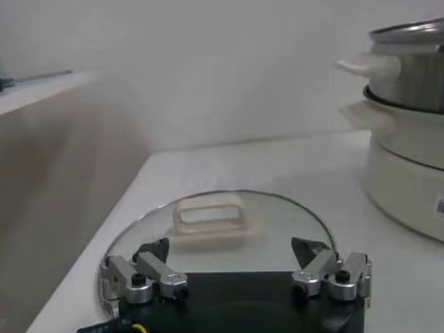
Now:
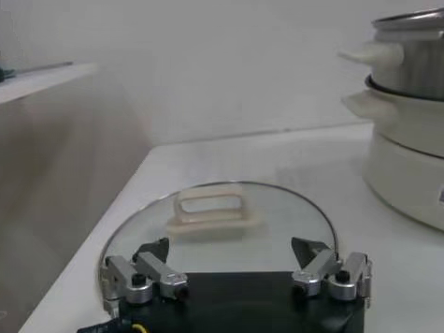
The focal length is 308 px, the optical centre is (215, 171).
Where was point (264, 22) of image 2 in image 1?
[262, 31]
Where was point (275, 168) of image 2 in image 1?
[273, 177]
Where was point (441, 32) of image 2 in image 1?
[437, 46]
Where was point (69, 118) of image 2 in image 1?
[68, 125]
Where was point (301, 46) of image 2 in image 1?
[299, 54]
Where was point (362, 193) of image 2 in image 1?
[360, 202]
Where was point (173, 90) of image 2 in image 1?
[172, 98]
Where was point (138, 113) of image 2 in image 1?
[137, 121]
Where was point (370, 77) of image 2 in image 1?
[368, 87]
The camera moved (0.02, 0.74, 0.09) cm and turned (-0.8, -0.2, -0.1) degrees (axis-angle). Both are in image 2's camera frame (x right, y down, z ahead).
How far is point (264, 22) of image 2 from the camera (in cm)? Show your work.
In image 1: (262, 31)
Lens distortion: small
Without the rotation = (262, 31) rotated by (0.8, 0.2, 0.1) degrees = (264, 26)
Shift in y = 26 - 22 = 4 px, too small to triangulate
Depth by eye ≈ 62.3 cm
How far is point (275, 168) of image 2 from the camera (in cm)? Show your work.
In image 1: (273, 177)
Lens distortion: small
Without the rotation = (273, 177) rotated by (0.8, 0.2, 0.1) degrees = (274, 173)
Shift in y = 173 - 168 = 5 px, too small to triangulate
Depth by eye ≈ 54.1 cm
